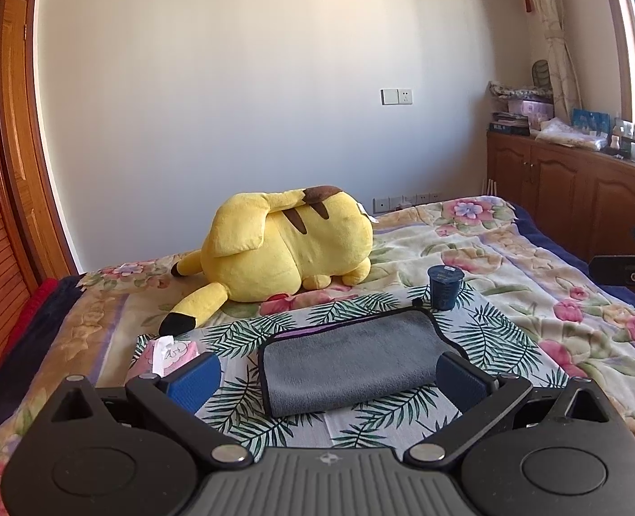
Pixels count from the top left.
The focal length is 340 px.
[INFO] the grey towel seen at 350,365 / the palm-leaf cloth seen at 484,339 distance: 0.232 meters
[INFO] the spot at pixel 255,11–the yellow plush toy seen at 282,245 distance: 1.358 meters
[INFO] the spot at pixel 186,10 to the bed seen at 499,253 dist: 1.722 meters
